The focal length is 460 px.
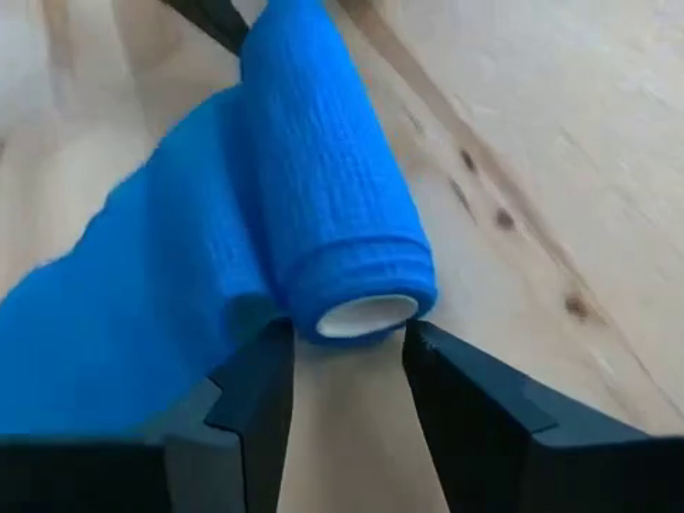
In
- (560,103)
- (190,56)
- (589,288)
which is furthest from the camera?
(190,56)

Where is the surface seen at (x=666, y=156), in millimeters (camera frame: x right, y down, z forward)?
(75, -23, 112)

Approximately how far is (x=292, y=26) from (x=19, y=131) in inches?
6.90

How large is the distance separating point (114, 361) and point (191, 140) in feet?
0.23

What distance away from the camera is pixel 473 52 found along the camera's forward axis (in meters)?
0.14

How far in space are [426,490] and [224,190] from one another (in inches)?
3.40

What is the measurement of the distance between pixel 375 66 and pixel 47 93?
6.89 inches

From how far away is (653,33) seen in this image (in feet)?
0.41

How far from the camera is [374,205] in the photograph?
0.09 m

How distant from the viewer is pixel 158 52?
203 millimetres

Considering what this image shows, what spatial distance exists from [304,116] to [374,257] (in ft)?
0.13

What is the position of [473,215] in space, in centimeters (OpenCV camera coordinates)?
(3.4, -1.0, 12.1)

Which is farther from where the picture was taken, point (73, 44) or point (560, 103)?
point (73, 44)

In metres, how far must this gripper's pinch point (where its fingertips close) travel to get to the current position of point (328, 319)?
0.02

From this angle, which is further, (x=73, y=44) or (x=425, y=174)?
(x=73, y=44)

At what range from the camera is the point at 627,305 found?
0.332 ft

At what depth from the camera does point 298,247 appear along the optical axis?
94 mm

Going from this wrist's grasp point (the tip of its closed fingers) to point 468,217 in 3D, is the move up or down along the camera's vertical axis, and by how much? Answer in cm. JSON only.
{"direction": "up", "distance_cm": 2.9}

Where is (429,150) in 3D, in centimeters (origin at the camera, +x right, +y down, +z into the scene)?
(2.5, -3.0, 13.4)

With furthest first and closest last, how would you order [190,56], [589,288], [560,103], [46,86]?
[46,86] → [190,56] → [560,103] → [589,288]

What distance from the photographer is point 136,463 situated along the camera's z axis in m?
0.03

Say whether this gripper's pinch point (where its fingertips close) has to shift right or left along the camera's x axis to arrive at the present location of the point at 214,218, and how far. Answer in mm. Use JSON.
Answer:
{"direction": "left", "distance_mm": 36}

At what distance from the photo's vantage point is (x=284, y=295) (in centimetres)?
9.8

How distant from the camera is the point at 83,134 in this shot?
197mm

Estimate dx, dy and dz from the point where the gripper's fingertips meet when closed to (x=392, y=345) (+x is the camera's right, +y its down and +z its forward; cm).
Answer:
(0.9, 0.3, 0.4)

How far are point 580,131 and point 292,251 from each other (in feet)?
0.27

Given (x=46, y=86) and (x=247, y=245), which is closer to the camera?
(x=247, y=245)
